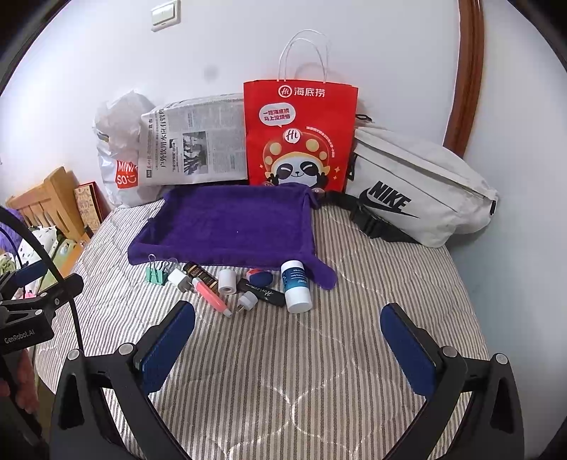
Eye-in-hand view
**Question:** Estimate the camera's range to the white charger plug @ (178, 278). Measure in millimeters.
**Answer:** 320 mm

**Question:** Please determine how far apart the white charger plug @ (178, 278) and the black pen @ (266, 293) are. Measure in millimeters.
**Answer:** 147 mm

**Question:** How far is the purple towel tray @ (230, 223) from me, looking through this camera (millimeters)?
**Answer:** 446 mm

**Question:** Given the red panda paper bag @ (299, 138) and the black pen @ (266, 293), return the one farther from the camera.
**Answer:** The red panda paper bag

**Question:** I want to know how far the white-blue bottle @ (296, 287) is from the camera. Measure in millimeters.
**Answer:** 304 mm

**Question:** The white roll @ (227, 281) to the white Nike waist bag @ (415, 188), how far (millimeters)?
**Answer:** 379 mm

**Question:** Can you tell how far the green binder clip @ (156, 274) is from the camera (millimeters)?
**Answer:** 333 mm

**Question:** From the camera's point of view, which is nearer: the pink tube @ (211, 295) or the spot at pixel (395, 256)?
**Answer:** The pink tube @ (211, 295)

